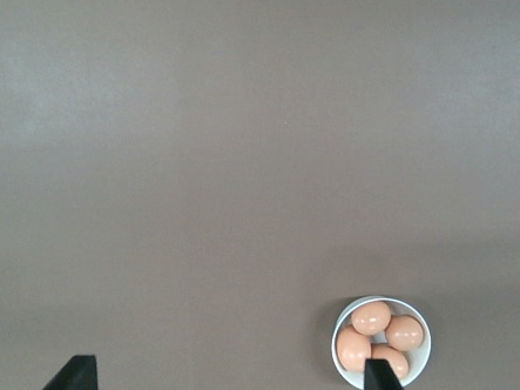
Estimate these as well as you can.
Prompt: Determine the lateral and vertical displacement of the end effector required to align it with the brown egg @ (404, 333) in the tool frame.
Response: right 17.8 centimetres / down 13.5 centimetres

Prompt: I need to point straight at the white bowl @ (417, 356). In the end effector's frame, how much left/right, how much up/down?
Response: right 19.7 centimetres / down 16.7 centimetres

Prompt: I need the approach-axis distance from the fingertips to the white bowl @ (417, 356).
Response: around 35.9 centimetres

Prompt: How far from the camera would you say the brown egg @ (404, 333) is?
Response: around 53.2 centimetres

